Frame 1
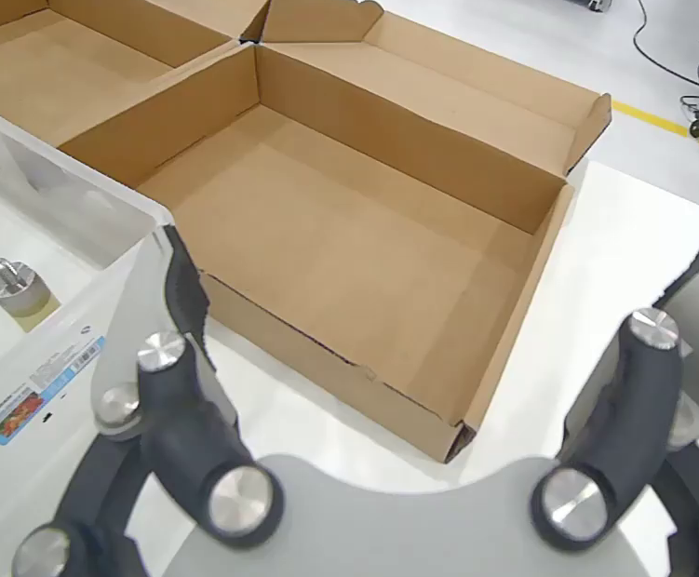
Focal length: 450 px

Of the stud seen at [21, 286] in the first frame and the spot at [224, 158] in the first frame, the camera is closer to the stud seen at [21, 286] in the first frame.
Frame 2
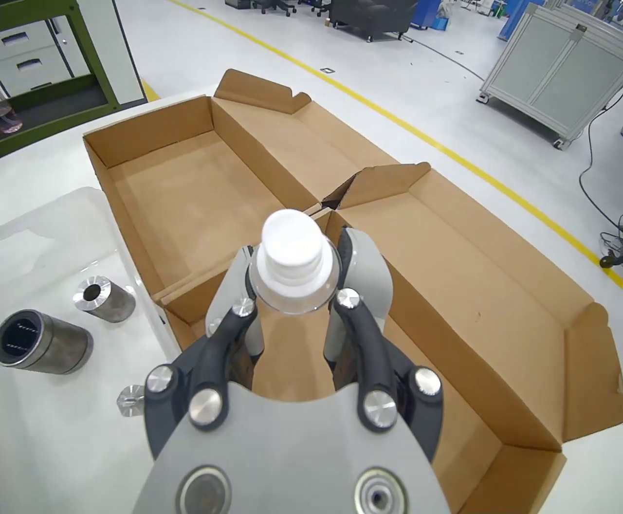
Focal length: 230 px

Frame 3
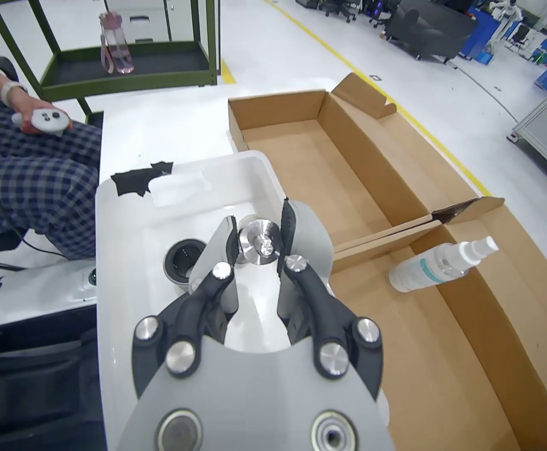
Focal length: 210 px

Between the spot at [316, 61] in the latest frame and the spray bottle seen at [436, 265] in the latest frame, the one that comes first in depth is the spray bottle seen at [436, 265] in the latest frame.
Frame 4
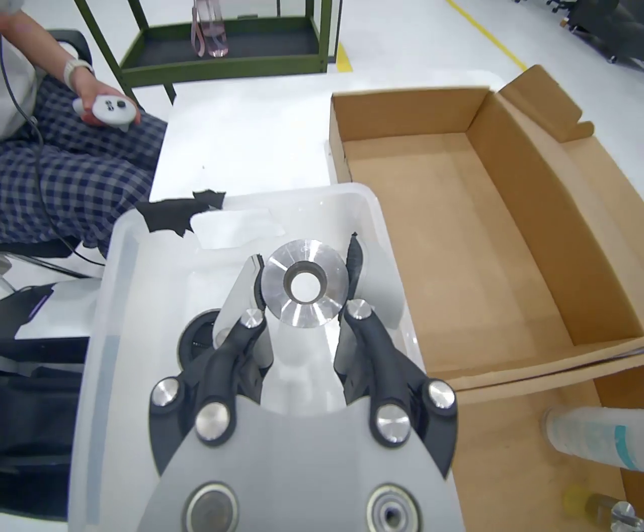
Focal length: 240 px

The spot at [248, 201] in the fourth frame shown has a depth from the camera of 18 cm.
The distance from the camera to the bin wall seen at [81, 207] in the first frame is 30 cm.
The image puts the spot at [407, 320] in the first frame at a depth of 33 cm.
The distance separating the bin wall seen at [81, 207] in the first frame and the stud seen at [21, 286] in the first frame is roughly 5 cm.
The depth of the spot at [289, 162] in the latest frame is 33 cm.
